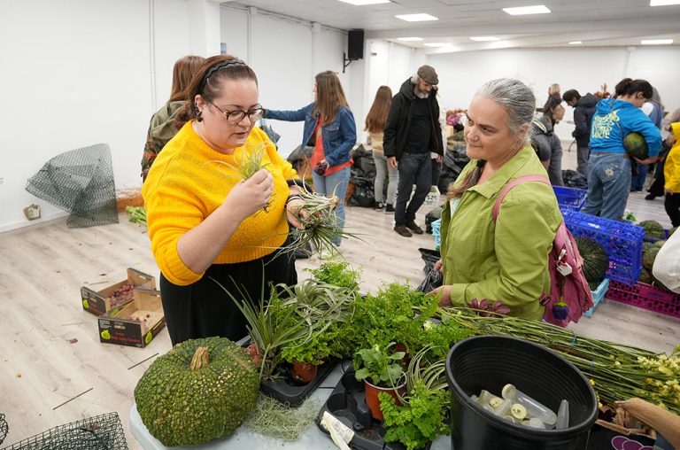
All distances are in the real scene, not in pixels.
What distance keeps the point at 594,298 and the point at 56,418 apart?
3.44 m

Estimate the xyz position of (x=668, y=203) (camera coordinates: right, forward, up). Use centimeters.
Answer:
(339, 443, 22)

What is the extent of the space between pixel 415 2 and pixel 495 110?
6362 mm

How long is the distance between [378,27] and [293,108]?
2757mm

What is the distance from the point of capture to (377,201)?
18.9ft

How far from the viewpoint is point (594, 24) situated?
800cm

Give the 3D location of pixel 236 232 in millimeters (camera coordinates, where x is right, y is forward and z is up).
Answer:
(-311, 1294, -23)

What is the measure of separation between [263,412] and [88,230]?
174 inches

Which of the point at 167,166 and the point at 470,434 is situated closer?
the point at 470,434

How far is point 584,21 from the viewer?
8.05 metres

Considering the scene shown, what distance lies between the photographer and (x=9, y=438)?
1.98 meters

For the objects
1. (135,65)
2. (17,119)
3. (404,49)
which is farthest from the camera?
(404,49)

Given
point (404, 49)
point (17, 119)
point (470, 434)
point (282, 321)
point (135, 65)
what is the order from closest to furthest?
point (470, 434)
point (282, 321)
point (17, 119)
point (135, 65)
point (404, 49)

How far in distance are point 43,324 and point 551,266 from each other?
10.1ft

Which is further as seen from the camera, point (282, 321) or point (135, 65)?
point (135, 65)

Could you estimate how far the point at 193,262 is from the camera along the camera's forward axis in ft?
3.64

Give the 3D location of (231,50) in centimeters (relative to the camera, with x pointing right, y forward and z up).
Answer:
(-183, 723, 294)

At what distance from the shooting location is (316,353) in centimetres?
99

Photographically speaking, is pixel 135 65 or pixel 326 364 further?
pixel 135 65

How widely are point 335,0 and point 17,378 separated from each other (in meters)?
6.47

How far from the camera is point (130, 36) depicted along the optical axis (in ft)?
17.3

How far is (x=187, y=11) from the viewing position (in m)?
5.95

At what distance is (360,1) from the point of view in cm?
691
